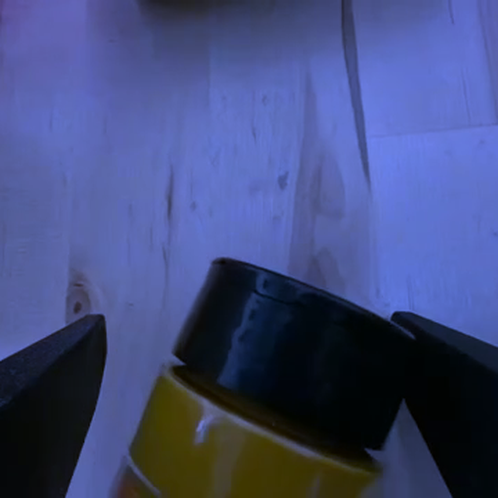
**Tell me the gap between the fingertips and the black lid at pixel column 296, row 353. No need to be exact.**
3 cm

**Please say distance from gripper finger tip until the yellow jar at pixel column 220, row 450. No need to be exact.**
4 cm

